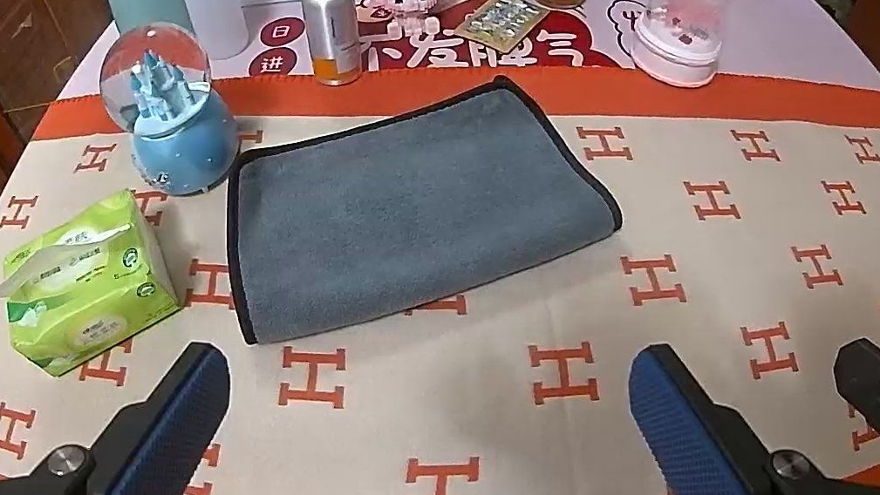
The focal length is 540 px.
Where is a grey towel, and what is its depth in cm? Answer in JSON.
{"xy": [410, 207], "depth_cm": 42.3}
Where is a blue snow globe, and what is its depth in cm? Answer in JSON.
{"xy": [168, 115], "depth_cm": 40.8}
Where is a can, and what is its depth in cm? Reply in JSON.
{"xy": [331, 28], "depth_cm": 49.1}
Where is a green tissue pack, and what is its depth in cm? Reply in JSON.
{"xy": [86, 285], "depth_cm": 32.8}
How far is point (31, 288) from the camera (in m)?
0.32
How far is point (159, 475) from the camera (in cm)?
7.7
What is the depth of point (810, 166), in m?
0.46
